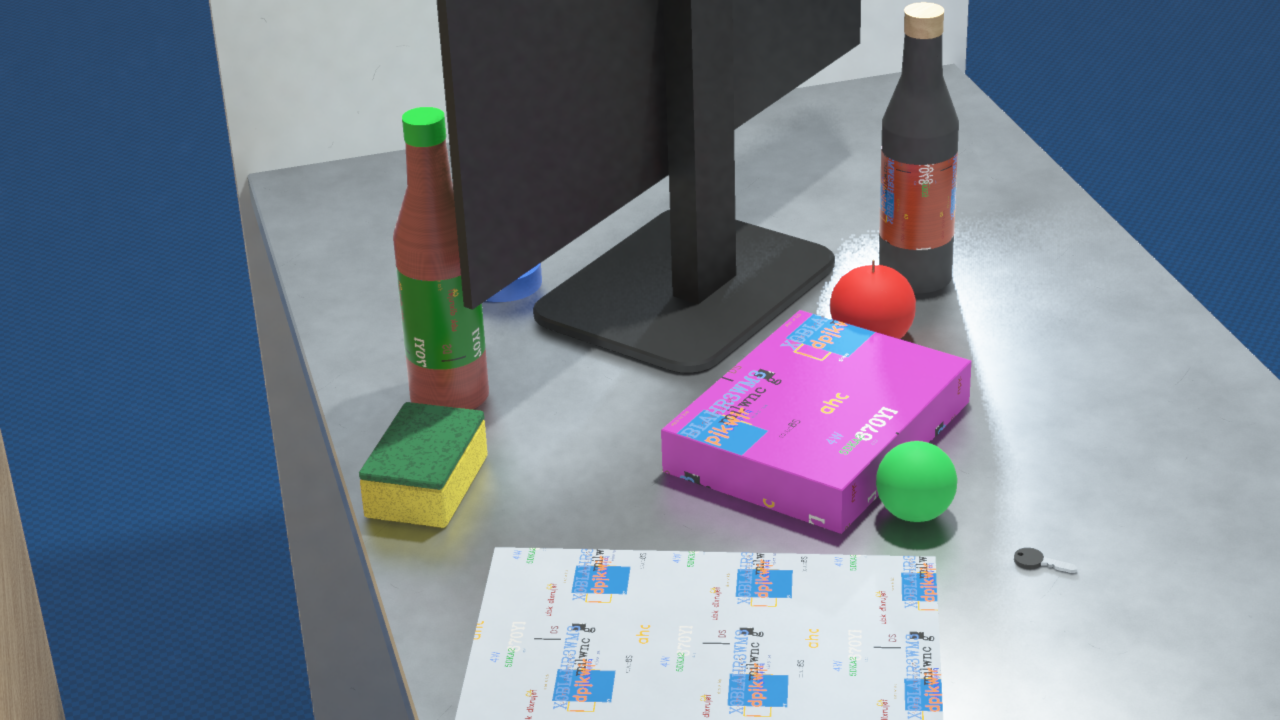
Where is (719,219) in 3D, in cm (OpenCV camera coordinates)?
(6.3, -11.1, 174.1)

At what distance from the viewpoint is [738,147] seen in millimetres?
2010

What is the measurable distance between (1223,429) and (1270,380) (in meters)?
0.080

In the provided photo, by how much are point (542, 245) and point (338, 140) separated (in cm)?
47.7

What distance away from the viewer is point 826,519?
1.501 m

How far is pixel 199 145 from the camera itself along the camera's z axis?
12.330 feet

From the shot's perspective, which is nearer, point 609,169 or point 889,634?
point 889,634

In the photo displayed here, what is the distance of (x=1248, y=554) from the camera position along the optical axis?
146.5cm

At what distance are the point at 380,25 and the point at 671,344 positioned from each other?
465 mm

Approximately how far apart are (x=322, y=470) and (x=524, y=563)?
735 mm

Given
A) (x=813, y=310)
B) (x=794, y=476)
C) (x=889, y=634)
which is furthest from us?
(x=813, y=310)

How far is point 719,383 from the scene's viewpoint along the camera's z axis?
1.600 m

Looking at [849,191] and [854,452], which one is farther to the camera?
[849,191]

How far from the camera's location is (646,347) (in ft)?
5.572

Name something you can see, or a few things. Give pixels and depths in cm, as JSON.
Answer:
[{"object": "monitor", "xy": [611, 132], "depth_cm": 162.7}, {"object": "ball", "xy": [916, 481], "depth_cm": 147.5}]

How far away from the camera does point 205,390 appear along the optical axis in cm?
308.6

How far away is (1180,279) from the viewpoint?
10.676 ft

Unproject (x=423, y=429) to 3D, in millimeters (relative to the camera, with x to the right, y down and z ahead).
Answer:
(-153, 49, 1559)
